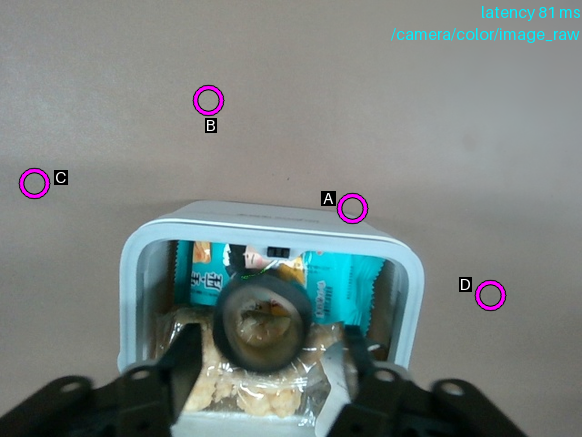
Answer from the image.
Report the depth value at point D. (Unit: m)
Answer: about 0.313 m
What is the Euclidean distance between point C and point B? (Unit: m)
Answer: about 0.151 m
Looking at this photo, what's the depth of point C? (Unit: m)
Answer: about 0.272 m
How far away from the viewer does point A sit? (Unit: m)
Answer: about 0.290 m
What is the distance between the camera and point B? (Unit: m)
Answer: about 0.268 m
